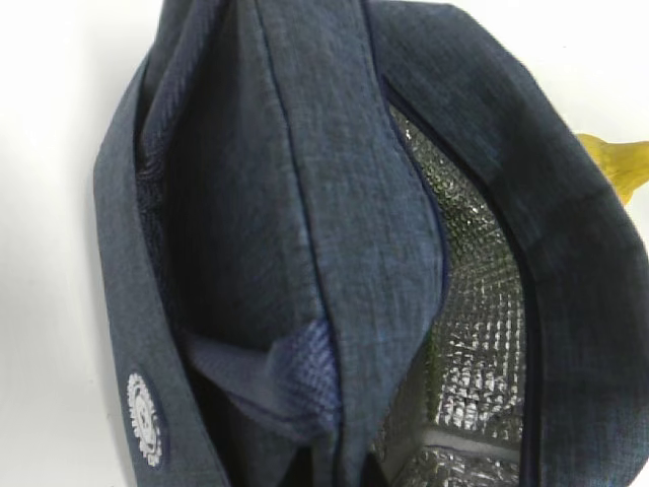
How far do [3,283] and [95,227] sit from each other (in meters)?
0.052

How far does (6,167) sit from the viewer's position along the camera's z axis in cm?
27.9

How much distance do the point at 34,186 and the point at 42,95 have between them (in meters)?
0.060

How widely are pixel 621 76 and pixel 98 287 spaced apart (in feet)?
1.619

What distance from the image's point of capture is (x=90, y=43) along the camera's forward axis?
12.73 inches

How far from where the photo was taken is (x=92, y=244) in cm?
27.8

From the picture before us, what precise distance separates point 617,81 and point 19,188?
0.504m

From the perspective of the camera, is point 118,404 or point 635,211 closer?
point 118,404

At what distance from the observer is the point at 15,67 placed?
0.990 ft

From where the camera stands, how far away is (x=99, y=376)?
0.255 meters

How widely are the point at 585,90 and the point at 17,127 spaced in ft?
1.487

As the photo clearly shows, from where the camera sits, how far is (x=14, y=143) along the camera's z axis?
28.5cm

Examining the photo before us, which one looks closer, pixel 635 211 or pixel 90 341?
pixel 90 341

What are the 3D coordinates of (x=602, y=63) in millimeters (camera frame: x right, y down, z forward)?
(267, -157, 484)

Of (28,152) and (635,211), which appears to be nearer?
(28,152)

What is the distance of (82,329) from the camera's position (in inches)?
10.25

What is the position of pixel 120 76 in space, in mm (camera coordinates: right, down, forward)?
(-130, -96, 321)

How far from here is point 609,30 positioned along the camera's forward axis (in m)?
0.508

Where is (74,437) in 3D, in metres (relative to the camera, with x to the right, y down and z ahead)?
(-0.120, 0.101, 0.242)

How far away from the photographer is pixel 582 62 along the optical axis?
0.475 m
